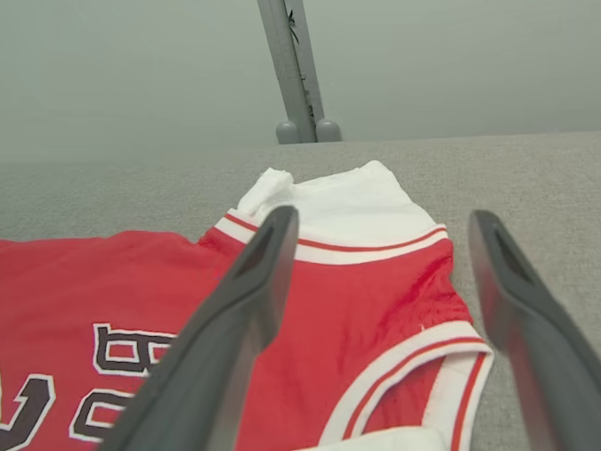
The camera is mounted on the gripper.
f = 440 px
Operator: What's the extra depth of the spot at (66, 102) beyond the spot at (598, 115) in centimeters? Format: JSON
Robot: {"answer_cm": 25.6}
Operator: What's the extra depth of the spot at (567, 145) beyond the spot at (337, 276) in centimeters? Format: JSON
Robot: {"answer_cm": 8.0}
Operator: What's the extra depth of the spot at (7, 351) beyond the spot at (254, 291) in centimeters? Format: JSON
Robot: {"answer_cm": 19.2}
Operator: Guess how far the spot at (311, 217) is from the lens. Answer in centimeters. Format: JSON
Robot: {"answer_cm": 29.8}
